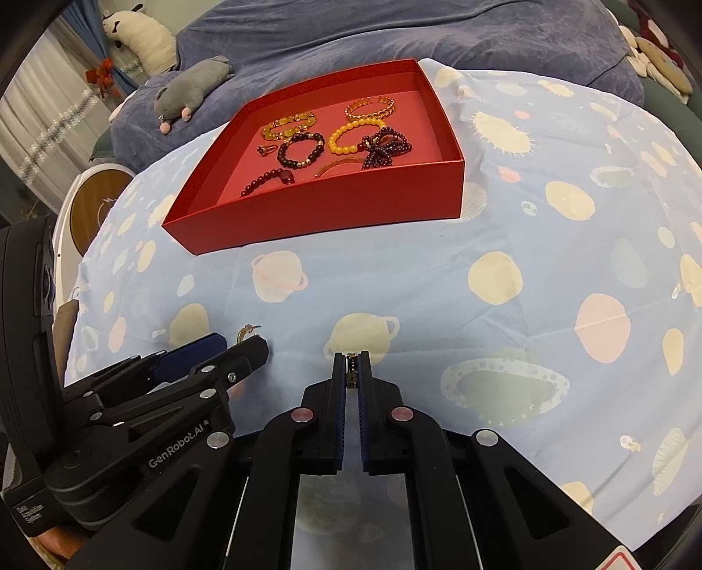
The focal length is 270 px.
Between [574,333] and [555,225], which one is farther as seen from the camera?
[555,225]

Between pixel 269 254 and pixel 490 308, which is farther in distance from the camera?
pixel 269 254

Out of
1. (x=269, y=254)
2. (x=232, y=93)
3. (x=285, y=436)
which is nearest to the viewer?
(x=285, y=436)

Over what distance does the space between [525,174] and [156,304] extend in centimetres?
35.9

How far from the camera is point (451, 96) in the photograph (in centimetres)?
23.8

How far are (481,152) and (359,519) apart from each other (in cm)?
26.7

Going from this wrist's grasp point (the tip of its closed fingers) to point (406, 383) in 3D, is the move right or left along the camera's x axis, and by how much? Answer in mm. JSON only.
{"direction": "right", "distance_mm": 28}

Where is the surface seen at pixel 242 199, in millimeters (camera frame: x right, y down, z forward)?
(-75, -65, 166)

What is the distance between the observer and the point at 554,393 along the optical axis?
0.11m

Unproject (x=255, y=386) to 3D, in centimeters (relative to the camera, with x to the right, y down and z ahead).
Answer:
(-6.2, 5.8, 15.9)

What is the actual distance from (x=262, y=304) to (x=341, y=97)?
29.2 cm

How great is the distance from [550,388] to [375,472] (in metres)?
0.11

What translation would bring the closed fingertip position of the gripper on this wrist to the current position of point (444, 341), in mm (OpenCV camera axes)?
(49, -11, 11)

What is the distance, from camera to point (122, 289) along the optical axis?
26.7cm

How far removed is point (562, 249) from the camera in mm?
140

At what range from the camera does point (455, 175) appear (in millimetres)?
138

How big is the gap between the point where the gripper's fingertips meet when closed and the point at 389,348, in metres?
0.03

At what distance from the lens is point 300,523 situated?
0.368ft

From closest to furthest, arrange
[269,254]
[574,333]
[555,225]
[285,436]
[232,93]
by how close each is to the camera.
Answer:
[285,436], [574,333], [555,225], [269,254], [232,93]

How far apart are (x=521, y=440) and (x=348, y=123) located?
326 millimetres

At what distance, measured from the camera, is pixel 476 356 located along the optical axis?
0.432 ft

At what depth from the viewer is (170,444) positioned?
0.06 meters

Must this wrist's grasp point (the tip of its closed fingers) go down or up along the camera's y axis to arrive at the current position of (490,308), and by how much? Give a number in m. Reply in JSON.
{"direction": "up", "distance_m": 0.029}

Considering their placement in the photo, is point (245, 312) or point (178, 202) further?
point (178, 202)

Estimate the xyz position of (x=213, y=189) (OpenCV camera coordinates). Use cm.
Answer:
(-15.3, -11.7, 25.6)

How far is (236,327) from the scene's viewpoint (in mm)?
183

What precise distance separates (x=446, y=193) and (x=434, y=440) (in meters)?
0.14
